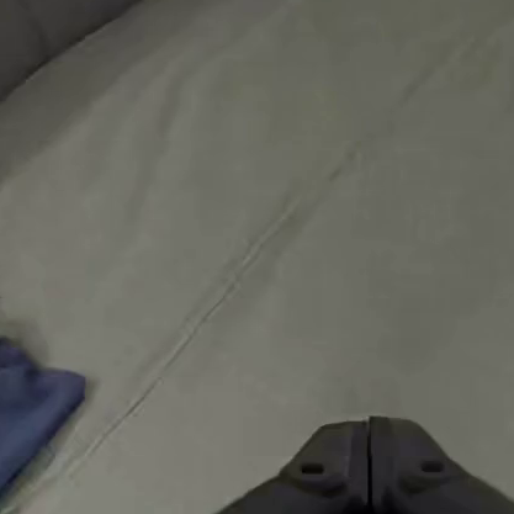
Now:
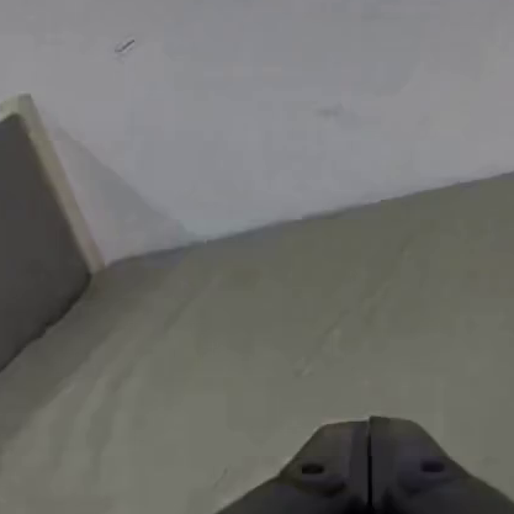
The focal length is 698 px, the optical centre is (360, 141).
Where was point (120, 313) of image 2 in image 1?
[179, 22]
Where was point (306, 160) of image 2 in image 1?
out of view
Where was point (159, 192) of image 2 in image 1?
out of view
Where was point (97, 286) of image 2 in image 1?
out of view
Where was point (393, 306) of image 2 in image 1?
out of view
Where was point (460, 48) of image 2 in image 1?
out of view
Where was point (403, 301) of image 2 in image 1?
out of view
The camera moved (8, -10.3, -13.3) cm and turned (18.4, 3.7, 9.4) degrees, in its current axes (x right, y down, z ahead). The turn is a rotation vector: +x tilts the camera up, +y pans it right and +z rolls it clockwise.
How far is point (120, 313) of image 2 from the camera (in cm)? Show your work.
Same point in image 1: (179, 22)
Lens distortion: too large to triangulate
Estimated depth ≈ 109.8 cm
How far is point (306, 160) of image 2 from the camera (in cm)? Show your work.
Same point in image 1: out of view, so can't triangulate
Estimated depth ≈ 120.7 cm
